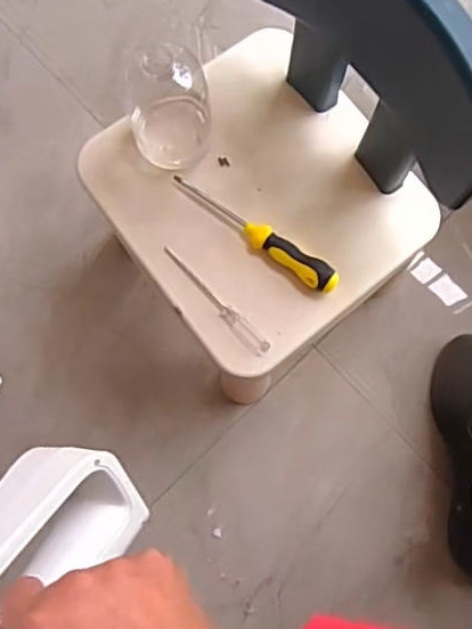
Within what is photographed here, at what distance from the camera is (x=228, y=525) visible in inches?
29.57

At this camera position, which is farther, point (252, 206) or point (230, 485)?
point (230, 485)

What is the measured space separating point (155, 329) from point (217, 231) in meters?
0.251

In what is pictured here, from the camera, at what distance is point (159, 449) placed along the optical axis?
76.1 centimetres

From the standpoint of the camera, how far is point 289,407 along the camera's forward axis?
2.512 ft

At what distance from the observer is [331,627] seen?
301 mm

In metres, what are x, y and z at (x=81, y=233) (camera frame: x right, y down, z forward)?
(-0.182, -0.100, 0.798)

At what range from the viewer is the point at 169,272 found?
555mm

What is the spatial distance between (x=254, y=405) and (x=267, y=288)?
0.834ft

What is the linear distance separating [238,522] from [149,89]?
468 mm

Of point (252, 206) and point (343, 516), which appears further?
point (343, 516)

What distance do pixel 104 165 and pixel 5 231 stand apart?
283mm

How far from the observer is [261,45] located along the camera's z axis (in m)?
0.582

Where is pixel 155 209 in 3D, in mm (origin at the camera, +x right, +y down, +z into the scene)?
(-68, -92, 565)

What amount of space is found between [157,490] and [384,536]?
25.2 centimetres

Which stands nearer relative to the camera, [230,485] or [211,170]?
[211,170]

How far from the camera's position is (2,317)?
2.584 feet

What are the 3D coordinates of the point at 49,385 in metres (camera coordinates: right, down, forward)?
(-0.210, 0.077, 0.781)

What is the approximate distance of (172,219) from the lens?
56.3cm

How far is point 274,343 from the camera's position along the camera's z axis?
539 mm

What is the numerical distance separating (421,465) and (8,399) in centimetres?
46.7
